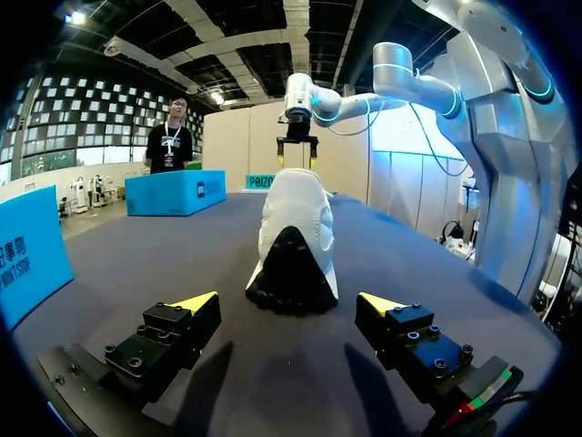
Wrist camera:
If I'm looking through this camera, how far away is pixel (453, 200)? A rough figure will do. -> approx. 7 ft
Pixel (328, 70) nearer to the lens than pixel (314, 98)? Reply YES or NO. -> NO
Could you work out the distance between pixel (212, 94) and pixel (453, 200)? A rough figure will do. -> approx. 23 ft
Quick one: pixel (269, 63) or pixel (212, 94), which is farther out from the camera? -> pixel (212, 94)
At what distance from the camera does pixel (233, 252) appear? A rough figure will do. -> approx. 1 ft
what is distance of pixel (189, 85) to the camera
A rough figure will do. -> approx. 15 ft
Length of the straight line joining pixel (233, 252) and pixel (189, 85)? A rough figure will do. -> approx. 23 ft
